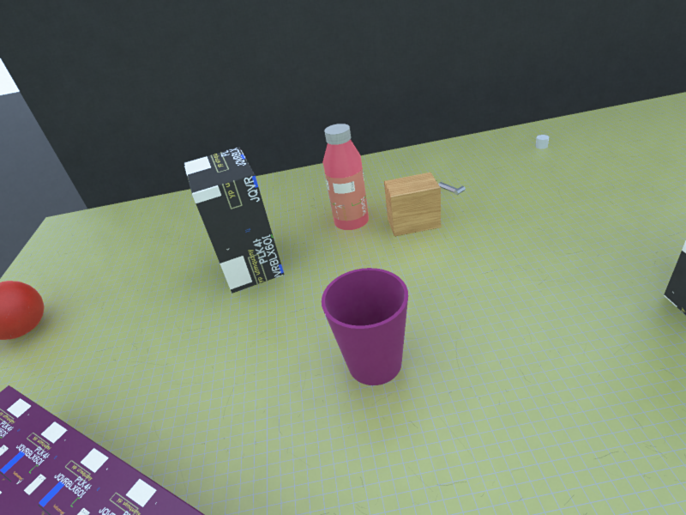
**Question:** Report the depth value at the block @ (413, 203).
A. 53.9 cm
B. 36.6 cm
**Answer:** A.

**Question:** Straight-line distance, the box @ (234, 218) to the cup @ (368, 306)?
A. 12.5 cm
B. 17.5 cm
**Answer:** B.

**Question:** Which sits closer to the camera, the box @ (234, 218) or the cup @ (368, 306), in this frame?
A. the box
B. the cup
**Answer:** B.

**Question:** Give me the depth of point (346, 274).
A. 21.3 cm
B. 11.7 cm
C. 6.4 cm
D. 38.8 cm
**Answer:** D.

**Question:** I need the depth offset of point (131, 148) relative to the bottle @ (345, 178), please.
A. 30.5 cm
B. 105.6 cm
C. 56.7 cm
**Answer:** A.

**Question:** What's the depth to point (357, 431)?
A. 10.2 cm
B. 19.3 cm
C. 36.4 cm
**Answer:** C.

